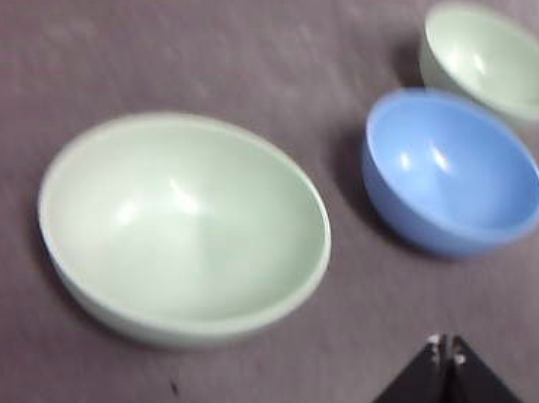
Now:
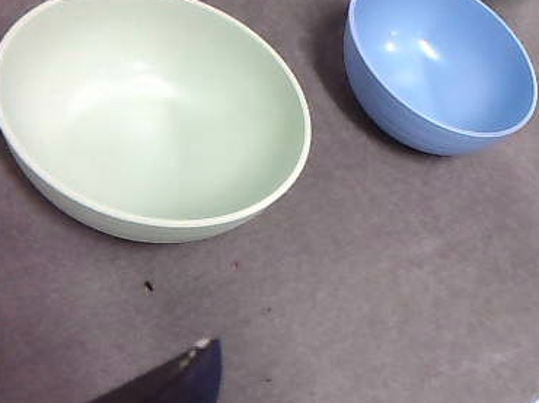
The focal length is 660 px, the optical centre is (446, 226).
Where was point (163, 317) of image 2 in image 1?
out of view
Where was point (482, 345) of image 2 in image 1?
out of view
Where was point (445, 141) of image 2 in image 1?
[458, 243]
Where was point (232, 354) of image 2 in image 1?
out of view
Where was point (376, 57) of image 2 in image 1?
[392, 171]
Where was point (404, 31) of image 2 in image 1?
[417, 147]
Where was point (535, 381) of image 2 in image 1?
out of view
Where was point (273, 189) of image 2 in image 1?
[295, 291]
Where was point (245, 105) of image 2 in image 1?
[269, 216]
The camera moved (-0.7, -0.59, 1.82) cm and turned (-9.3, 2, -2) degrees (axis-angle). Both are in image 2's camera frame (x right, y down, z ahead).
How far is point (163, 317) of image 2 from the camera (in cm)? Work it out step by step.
Match in image 1: out of view, so can't triangulate
Depth by eye ≈ 31.5 cm
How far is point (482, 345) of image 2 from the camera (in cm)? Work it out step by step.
Match in image 1: out of view, so can't triangulate
Depth by eye ≈ 39.5 cm
